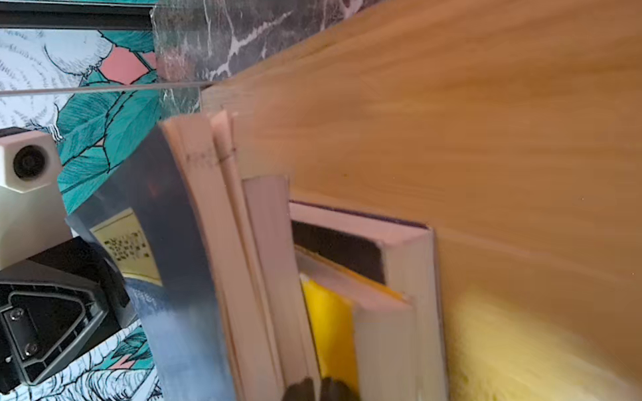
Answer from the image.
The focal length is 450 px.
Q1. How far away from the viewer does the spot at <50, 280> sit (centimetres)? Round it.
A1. about 26 cm

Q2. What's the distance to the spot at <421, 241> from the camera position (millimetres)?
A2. about 108 mm

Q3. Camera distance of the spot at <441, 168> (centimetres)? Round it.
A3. about 11 cm

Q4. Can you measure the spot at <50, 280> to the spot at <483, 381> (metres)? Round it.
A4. about 0.24 m

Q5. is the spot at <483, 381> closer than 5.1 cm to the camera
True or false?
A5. false

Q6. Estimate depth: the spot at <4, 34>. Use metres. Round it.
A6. about 0.58 m

